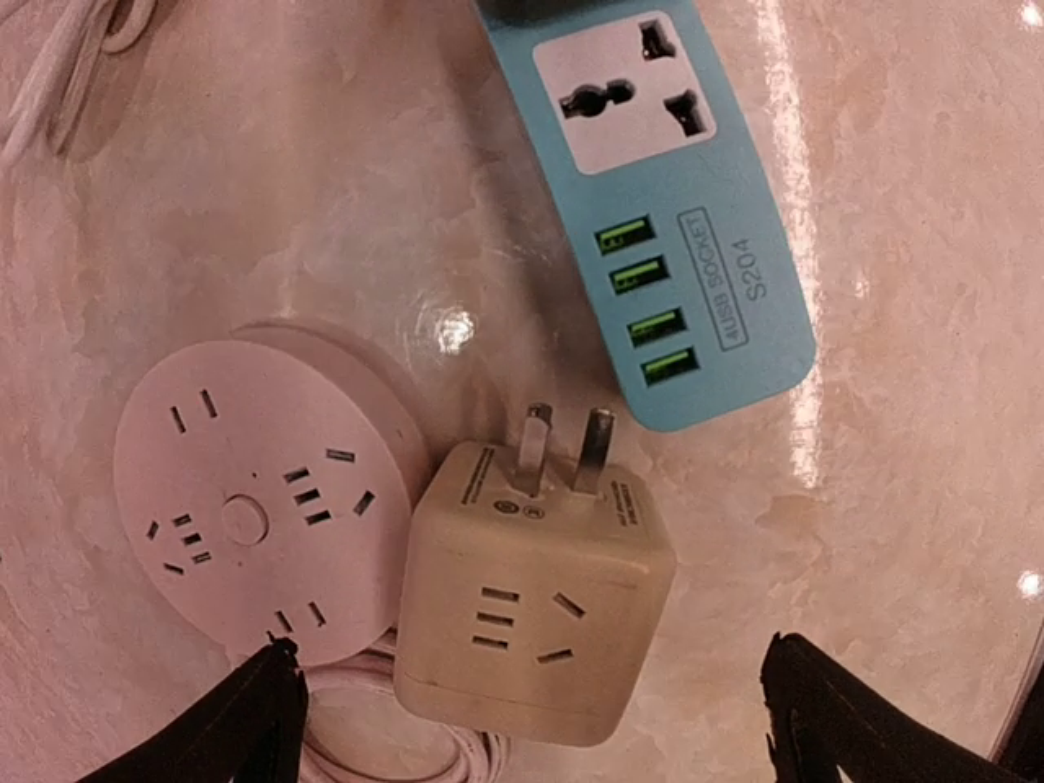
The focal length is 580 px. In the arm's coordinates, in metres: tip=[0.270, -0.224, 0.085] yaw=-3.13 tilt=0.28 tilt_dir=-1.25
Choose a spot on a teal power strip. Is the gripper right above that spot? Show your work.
Teal power strip: pixel (632, 118)
Where the gripper would land: (539, 615)
Error right in the picture ≈ 0.021 m
Error up in the picture ≈ 0.105 m
Picture right, in the arm's axes = (cos(yaw), sin(yaw)) = (cos(-3.13), sin(-3.13)) = (-1.000, -0.012)
Picture up, in the arm's axes = (-sin(yaw), cos(yaw)) = (0.012, -1.000)
Move = error right × picture right + error up × picture up = 0.021 × (-1.000, -0.012) + 0.105 × (0.012, -1.000) = (-0.020, -0.105) m
Target = tip + move = (0.270, -0.224) + (-0.020, -0.105) = (0.250, -0.329) m
Distance to move = √((-0.020)² + (-0.105)²) = 0.107 m
Lined up (within 0.02 m)? 0.107 ≥ 0.02, so no
